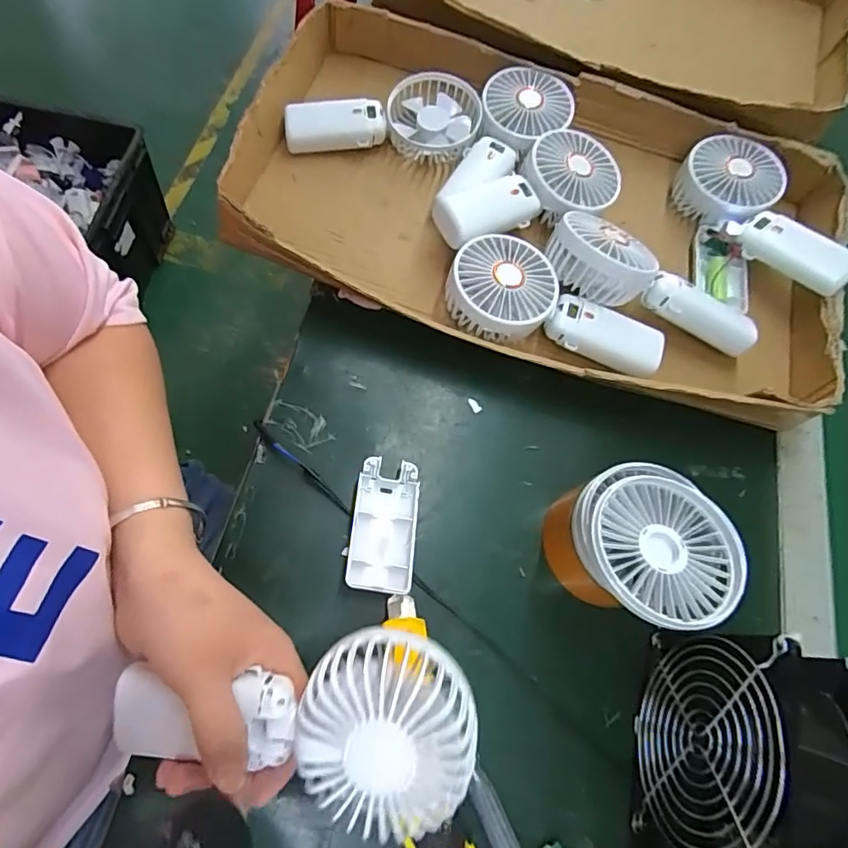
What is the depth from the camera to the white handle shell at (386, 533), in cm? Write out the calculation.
Edge pixels: (379, 456), (365, 591)
True size across the view ≈ 9.7 cm
Size in pixels = √((379 - 365)² + (591 - 456)²) = 136 px
Focal length ≈ 520 px
Depth = focal length × true size / size in pixels = 520 × 9.7 / 136 = 37.1 cm
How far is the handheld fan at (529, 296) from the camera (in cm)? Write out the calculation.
Edge pixels: (445, 282), (664, 335)
True size across the view ≈ 18.7 cm
Size in pixels = √((664 - 445)² + (335 - 282)²) = 225 px
Depth = focal length × true size / size in pixels = 520 × 18.7 / 225 = 43.2 cm
